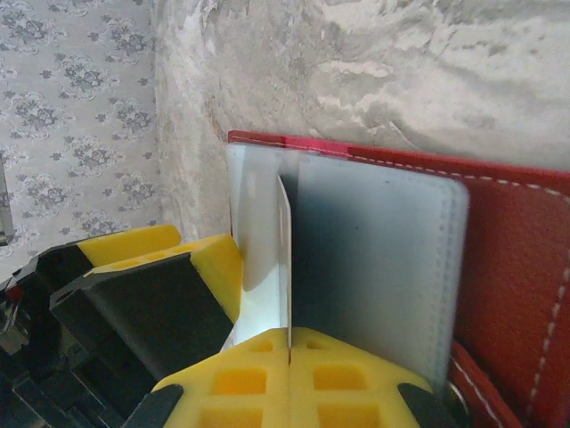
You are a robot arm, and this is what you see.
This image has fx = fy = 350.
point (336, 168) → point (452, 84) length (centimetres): 3.4
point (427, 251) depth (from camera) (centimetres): 6.9
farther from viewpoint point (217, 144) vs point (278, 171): point (217, 144)
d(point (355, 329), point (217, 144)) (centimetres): 16.9
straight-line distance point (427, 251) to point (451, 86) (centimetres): 3.3
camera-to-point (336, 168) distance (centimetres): 9.3
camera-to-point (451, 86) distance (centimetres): 6.9
